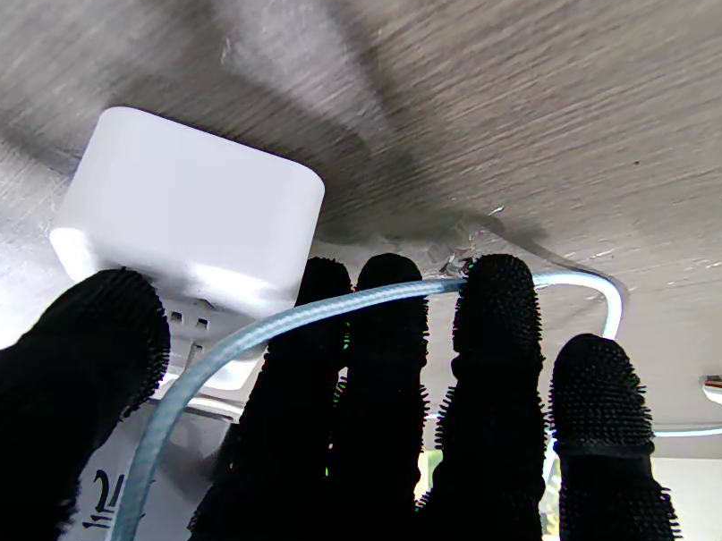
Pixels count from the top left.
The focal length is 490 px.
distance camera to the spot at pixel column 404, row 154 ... 0.102 meters.
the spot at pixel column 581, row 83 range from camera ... 0.080 meters.
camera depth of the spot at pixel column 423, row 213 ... 0.121 meters.
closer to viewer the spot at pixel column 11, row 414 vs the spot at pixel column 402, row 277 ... The spot at pixel column 11, row 414.
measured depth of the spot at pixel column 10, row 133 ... 0.111 meters.
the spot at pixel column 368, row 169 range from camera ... 0.108 meters.
